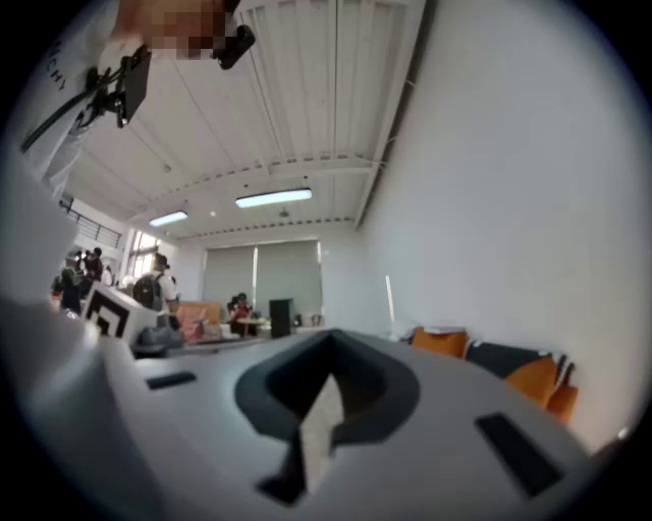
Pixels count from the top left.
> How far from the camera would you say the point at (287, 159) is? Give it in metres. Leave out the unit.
1.88
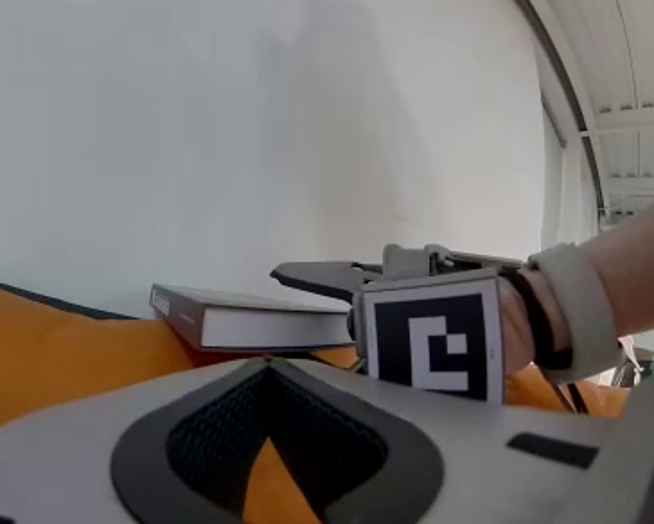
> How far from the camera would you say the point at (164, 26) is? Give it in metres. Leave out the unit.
0.28
